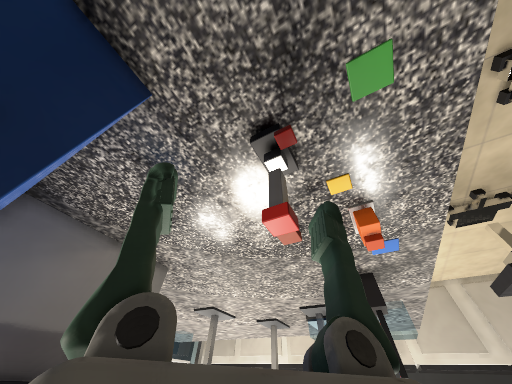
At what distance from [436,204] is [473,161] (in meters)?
1.510

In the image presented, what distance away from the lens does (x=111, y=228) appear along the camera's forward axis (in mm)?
587

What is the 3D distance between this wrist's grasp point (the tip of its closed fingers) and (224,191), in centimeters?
32.9

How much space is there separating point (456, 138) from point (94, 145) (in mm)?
708

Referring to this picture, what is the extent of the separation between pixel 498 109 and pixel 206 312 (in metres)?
2.222

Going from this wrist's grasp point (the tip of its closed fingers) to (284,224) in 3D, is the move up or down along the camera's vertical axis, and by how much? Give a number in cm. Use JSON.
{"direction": "down", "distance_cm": 3.6}

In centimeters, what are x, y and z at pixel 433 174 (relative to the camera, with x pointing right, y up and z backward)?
(38.7, 3.8, -39.9)

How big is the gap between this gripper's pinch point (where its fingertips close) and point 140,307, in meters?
0.094

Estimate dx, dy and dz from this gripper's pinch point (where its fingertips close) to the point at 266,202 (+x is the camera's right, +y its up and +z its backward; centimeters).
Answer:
(3.2, -2.2, -34.3)

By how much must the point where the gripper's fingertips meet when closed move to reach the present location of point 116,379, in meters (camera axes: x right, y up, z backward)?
(-0.018, -0.026, 0.105)

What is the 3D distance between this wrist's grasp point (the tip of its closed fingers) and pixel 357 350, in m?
0.098

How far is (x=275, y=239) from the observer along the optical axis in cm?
59.8

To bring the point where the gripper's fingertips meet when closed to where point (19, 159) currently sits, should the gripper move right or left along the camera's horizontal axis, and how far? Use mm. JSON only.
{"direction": "left", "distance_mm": 182}

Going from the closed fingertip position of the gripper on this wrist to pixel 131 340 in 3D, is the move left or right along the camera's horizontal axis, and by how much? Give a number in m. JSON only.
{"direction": "left", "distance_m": 0.024}

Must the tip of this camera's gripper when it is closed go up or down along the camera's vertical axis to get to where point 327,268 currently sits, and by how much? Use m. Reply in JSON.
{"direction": "down", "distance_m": 0.036}

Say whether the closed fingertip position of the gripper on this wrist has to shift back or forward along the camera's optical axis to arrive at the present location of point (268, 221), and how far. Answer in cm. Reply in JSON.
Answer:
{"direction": "forward", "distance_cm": 9.4}

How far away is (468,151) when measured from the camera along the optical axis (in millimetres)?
1319

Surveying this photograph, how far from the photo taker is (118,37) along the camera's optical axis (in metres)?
0.257

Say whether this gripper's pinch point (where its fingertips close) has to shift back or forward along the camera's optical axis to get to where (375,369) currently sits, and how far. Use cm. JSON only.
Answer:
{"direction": "back", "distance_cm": 8.3}

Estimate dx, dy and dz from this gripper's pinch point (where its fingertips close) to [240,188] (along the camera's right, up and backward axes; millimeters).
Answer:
(-33, 14, -312)
